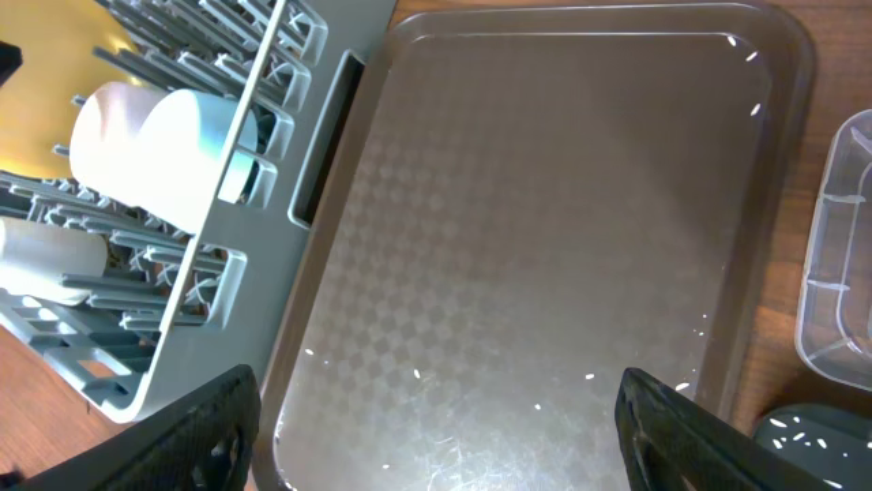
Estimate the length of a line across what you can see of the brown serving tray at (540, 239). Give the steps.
Actual size ≈ 30.1 cm
Opposite edges: (324, 199), (753, 308)
Apparent size = √((753 - 324)² + (308 - 199)²) = 443 px
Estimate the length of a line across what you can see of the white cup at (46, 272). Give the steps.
Actual size ≈ 6.7 cm
Opposite edges: (41, 298), (56, 227)
Apparent size = √((56 - 41)² + (298 - 227)²) = 73 px
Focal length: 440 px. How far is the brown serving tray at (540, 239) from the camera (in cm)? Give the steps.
Depth = focal length × actual size / apparent size = 440 × 30.1 / 443 = 29.9 cm
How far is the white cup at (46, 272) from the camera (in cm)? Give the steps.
Depth = focal length × actual size / apparent size = 440 × 6.7 / 73 = 40.4 cm
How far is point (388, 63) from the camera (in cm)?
37.8
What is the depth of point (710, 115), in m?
0.26
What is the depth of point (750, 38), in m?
0.26
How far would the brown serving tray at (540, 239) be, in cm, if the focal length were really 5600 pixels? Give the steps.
Depth = focal length × actual size / apparent size = 5600 × 30.1 / 443 = 380.5 cm
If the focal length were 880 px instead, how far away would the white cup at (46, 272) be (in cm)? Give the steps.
Depth = focal length × actual size / apparent size = 880 × 6.7 / 73 = 80.8 cm
